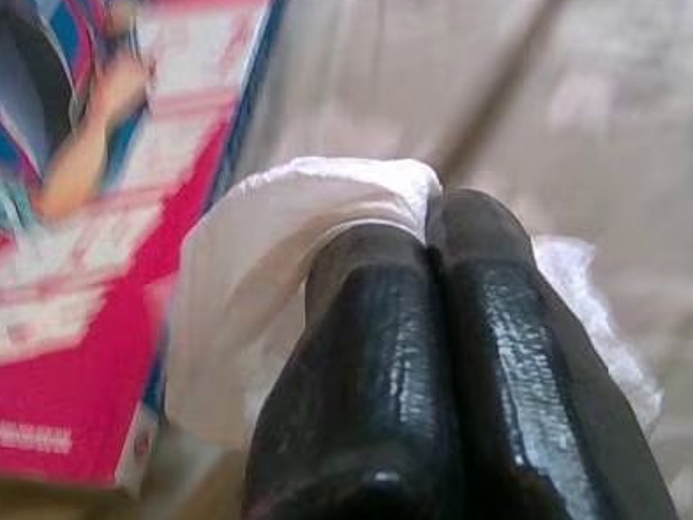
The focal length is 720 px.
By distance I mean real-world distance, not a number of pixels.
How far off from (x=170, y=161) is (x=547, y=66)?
0.14m

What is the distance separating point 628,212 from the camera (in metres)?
0.22

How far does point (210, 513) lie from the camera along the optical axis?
17.4 centimetres

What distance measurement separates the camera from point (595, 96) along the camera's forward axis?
0.24m

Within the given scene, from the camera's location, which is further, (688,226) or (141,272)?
(688,226)

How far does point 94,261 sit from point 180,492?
0.205 ft

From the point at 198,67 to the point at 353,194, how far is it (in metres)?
0.14

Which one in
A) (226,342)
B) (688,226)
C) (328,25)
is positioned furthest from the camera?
(328,25)

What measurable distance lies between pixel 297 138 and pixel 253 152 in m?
0.01

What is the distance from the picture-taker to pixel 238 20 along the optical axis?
23.9cm

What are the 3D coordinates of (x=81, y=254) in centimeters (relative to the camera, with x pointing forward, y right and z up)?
(19.3, -6.9, 0.2)

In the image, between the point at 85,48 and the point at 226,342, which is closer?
the point at 226,342

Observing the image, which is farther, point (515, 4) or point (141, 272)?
point (515, 4)

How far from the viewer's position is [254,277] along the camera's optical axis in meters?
0.12

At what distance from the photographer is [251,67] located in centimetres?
22.9

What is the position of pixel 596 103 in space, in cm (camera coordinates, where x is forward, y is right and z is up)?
(24.2, 8.9, 5.5)

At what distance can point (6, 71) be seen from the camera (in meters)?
0.23

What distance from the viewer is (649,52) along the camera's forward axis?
25.6 cm

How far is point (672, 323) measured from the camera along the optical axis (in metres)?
0.20

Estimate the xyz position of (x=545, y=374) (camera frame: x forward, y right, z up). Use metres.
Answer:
(0.062, 0.017, -0.010)

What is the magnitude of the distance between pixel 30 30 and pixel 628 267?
0.20m

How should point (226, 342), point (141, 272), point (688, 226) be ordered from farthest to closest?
point (688, 226) → point (141, 272) → point (226, 342)

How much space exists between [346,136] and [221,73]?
44 millimetres
